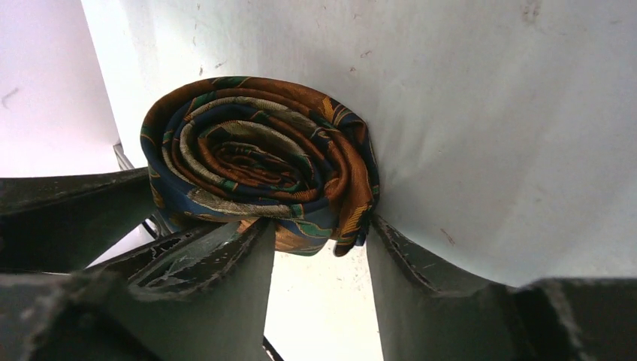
Query: In terms of depth, which comes first from the camera: the spot at column 554, row 92 or the spot at column 356, row 265?
Result: Should be the spot at column 554, row 92.
Query: Depth estimate for the spot at column 563, row 245, please.
Result: 0.094 metres.
Query: is the spot at column 487, row 177 behind the spot at column 394, row 155 depth-wise
Result: no
Query: Which of these is closer to the viewer: the spot at column 149, row 274 or the spot at column 548, row 206?
Result: The spot at column 548, row 206 is closer to the camera.
Query: Any idea how far the spot at column 487, row 177 is from the spot at column 149, row 274?
Result: It's about 0.121 metres.
Query: Distance from the spot at column 563, row 245 to the spot at column 394, row 155?
Result: 0.062 metres or so.
